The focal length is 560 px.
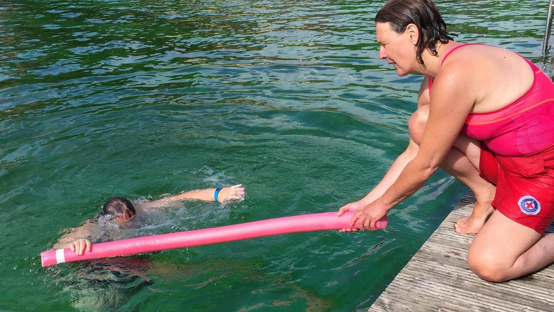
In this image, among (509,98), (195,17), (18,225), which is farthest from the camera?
(195,17)

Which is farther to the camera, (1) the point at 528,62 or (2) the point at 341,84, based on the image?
(2) the point at 341,84

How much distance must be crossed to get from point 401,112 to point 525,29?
5.43m

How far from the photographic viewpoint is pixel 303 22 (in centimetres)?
1310

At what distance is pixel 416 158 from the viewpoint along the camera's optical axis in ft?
10.5

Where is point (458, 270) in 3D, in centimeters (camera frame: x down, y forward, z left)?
(67, 334, -105)

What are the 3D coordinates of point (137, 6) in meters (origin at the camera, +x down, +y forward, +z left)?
(-4.50, 16.74, 4.22)

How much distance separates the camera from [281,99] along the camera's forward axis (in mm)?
8070

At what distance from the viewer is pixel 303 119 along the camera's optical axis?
737 centimetres

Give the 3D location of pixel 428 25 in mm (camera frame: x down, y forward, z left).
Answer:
(-701, 3038, -814)

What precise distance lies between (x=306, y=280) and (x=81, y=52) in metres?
8.86

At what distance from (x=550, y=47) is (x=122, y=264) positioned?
845cm

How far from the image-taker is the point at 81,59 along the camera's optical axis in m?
10.9

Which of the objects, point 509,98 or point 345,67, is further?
point 345,67

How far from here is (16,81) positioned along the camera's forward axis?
9.51 metres

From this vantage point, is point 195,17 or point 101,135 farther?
point 195,17

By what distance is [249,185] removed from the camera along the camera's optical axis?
5.90m

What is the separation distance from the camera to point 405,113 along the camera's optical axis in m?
7.41

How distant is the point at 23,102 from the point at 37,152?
2095 millimetres

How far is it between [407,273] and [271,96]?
204 inches

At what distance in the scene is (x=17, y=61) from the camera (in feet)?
35.6

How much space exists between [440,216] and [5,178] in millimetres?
4582

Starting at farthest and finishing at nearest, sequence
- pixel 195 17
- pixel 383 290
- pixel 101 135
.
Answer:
1. pixel 195 17
2. pixel 101 135
3. pixel 383 290
